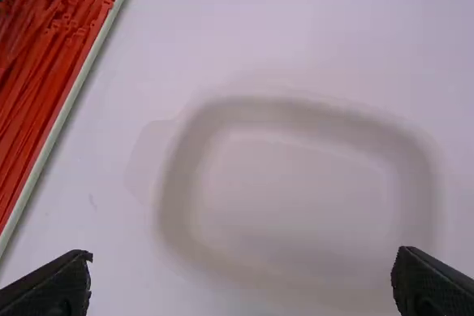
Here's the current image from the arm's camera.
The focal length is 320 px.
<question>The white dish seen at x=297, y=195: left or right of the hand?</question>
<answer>That's right.</answer>
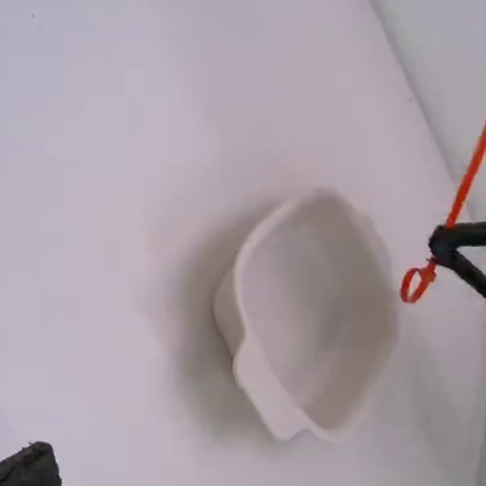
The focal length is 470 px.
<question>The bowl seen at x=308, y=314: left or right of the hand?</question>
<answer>That's right.</answer>
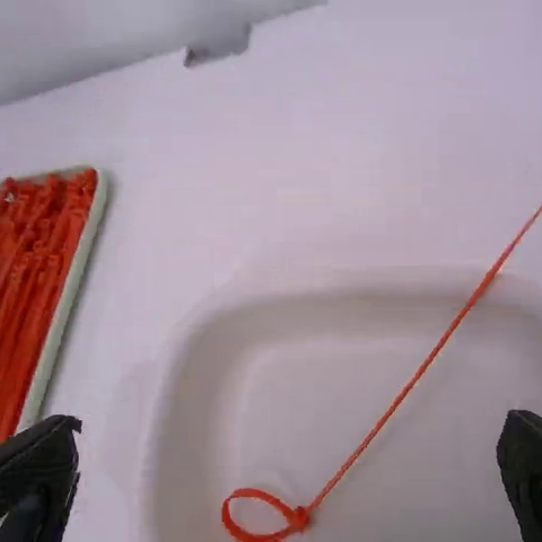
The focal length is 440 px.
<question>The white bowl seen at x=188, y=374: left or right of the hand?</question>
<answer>That's left.</answer>
